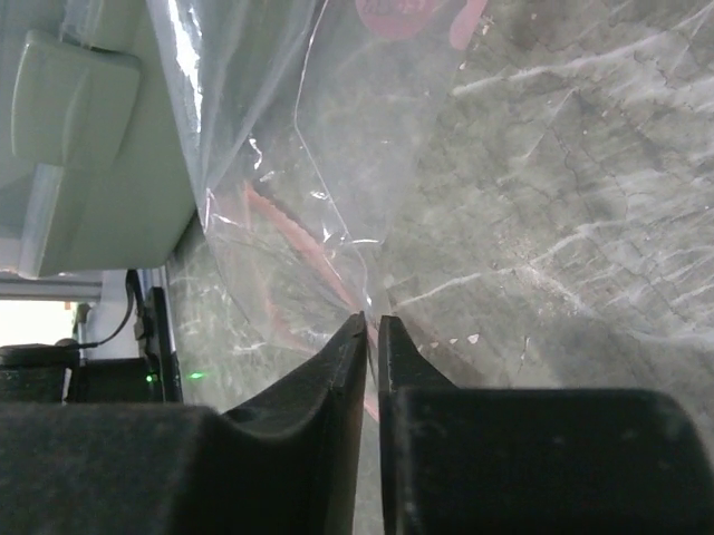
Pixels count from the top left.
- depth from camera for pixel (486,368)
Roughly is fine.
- That's 18 centimeters.
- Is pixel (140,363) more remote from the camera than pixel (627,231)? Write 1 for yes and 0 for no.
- 1
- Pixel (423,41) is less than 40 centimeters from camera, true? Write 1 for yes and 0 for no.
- 1
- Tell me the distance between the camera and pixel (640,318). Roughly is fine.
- Its depth is about 13 centimeters.
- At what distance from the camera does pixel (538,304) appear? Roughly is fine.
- Roughly 16 centimeters.
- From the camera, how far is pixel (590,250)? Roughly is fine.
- I'd estimate 15 centimeters.
